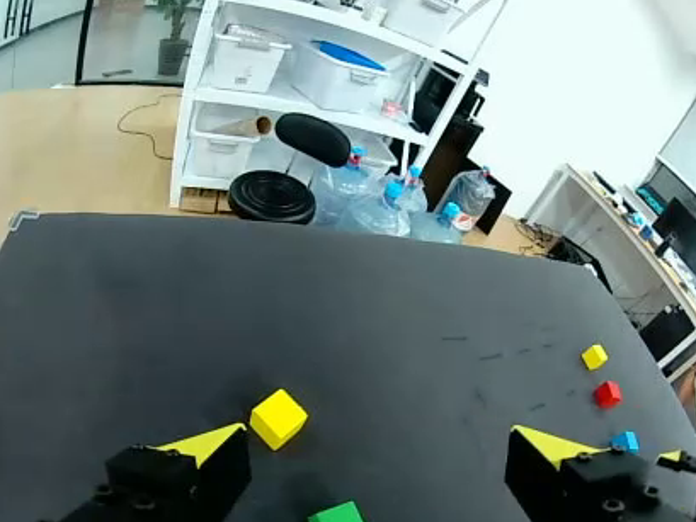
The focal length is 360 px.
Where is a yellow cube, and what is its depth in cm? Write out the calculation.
Location: (279, 415)
Opposite edges: (261, 403), (293, 435)
Size in pixels = sqrt((293 - 261)^2 + (435 - 403)^2) = 45 px
Real size: about 3.2 cm
Depth = focal length * real size / size in pixels = 360 * 3.2 / 45 = 25.6 cm
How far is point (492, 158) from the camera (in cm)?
245.9
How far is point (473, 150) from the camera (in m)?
2.38
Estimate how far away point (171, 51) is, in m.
2.13
